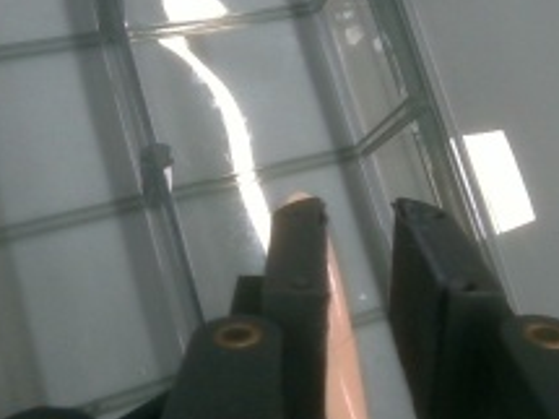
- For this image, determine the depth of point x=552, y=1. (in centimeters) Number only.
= 19.7
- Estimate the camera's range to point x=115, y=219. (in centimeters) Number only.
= 15.2
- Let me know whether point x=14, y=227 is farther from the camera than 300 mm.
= no
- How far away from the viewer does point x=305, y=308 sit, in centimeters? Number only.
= 6.8
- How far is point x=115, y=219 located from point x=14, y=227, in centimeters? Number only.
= 2.5
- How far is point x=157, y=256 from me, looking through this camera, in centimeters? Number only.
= 15.2
